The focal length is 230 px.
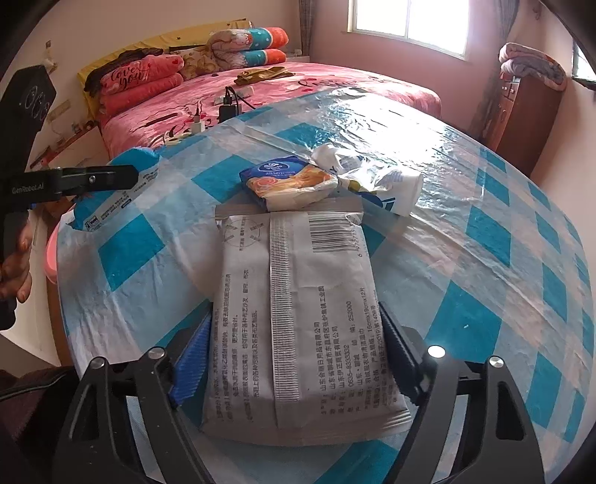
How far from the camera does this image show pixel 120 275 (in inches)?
5.10

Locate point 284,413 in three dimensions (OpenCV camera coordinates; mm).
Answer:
(-6, 64, 72)

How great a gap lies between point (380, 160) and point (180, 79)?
1850 mm

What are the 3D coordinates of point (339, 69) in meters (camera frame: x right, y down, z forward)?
(0.289, -1.296, 1.295)

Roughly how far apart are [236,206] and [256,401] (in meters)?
0.113

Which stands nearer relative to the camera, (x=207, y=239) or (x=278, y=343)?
(x=278, y=343)

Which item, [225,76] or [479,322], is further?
[225,76]

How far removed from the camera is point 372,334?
0.091m

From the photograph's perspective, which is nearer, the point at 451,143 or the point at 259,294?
the point at 259,294

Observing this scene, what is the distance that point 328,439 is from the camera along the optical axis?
0.066m

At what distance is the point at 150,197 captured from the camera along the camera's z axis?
0.589 feet

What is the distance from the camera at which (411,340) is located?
8.0 cm

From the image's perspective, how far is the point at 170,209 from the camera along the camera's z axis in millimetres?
170

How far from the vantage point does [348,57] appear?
203.5 cm

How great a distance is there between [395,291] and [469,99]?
2657 millimetres

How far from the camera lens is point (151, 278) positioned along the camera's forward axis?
0.428 ft

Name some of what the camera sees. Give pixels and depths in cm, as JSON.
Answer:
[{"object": "grey packet", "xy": [294, 282], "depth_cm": 10.7}, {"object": "blue-and-orange tissue pack", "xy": [291, 182], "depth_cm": 15.0}, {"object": "crumpled white wrapper", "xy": [376, 178], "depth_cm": 15.8}]
